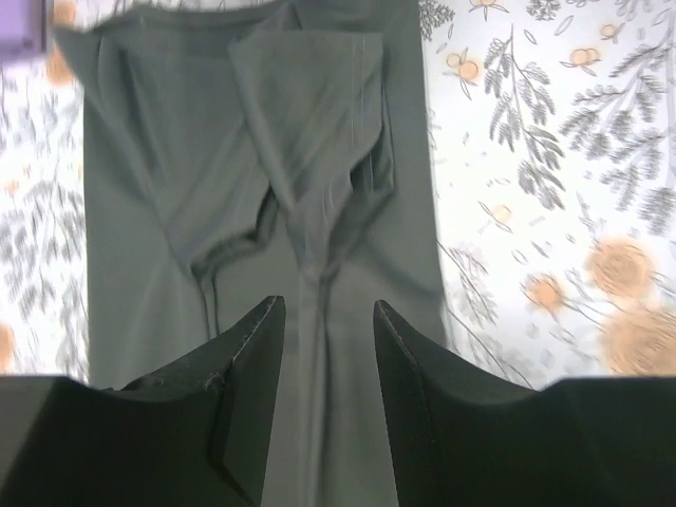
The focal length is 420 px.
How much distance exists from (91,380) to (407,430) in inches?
10.57

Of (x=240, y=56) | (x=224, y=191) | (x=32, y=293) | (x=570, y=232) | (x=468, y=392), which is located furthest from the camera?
(x=32, y=293)

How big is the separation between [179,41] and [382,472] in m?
0.314

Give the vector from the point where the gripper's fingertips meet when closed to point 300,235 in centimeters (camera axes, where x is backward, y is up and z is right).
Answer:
(-10.4, 3.2, -1.6)

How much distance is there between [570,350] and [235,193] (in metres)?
0.214

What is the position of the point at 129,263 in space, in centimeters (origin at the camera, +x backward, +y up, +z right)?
(-28.2, -0.4, -13.7)

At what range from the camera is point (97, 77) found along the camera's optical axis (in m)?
0.276

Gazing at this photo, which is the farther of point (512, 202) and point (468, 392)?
point (512, 202)

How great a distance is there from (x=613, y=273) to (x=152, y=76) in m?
0.319

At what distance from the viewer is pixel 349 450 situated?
0.230 m

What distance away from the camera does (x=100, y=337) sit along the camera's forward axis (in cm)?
28.0

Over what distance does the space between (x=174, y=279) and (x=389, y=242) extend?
0.142m

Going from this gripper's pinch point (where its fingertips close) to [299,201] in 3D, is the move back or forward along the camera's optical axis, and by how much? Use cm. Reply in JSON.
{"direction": "forward", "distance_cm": 9.8}

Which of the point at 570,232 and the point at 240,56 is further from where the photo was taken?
the point at 240,56

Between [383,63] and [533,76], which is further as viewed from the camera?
[383,63]

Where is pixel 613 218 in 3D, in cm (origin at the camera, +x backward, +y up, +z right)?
(-21.5, 2.1, 14.9)

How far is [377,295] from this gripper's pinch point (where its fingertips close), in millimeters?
94

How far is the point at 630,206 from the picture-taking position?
8.41 inches

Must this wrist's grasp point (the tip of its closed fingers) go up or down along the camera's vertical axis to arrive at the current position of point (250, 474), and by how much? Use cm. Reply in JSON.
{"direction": "down", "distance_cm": 3.1}

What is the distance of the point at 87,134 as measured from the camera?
0.992 ft

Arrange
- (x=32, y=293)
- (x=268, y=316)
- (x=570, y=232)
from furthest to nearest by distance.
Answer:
(x=32, y=293) → (x=570, y=232) → (x=268, y=316)

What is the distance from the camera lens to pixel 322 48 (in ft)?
0.821

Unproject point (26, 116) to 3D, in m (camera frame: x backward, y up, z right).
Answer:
(-0.325, 0.112, -0.240)

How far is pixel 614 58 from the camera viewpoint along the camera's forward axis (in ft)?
0.739

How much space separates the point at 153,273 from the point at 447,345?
0.633ft

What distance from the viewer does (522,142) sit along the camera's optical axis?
231 mm

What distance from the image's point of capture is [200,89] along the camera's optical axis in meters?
0.288
